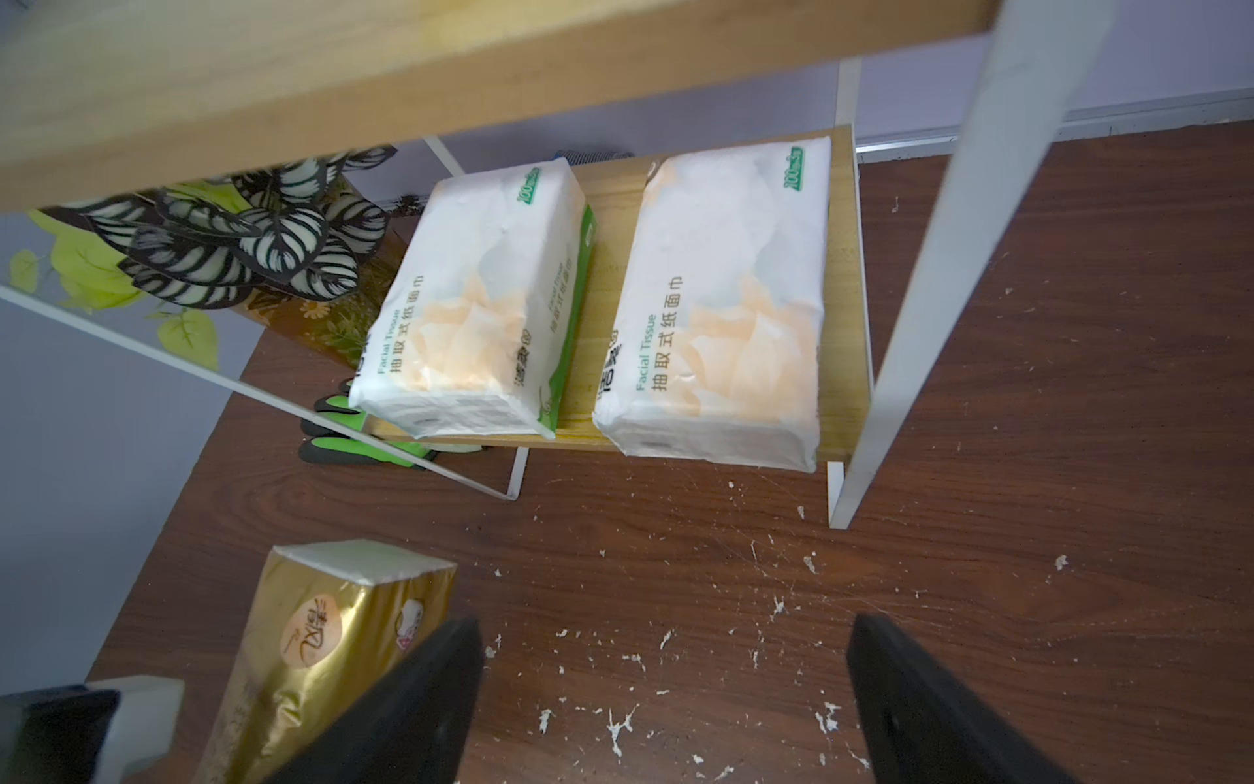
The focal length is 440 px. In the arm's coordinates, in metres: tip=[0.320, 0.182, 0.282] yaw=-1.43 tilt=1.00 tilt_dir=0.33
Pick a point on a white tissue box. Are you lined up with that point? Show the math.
White tissue box: at (712, 363)
Where the gripper would land if lowered straight down: (754, 656)
Error right in the image: about 0.009 m (measured parallel to the ground, though from here the point appears left of the landing spot)
Error up in the image: about 0.093 m
Image right, in the arm's axes = (cos(yaw), sin(yaw)) = (cos(-1.43), sin(-1.43)) = (0.140, -0.990)
Image up, in the arm's axes = (-sin(yaw), cos(yaw)) = (0.990, 0.140)
Move = error right * image right + error up * image up = 0.009 * (0.140, -0.990) + 0.093 * (0.990, 0.140) = (0.093, 0.004) m
Goal = tip + move = (0.320, 0.182) + (0.093, 0.004) = (0.413, 0.186) m
Length of the move = sqrt(0.093^2 + 0.004^2) = 0.093 m
Lined up (within 0.02 m)? 0.093 >= 0.02, so no
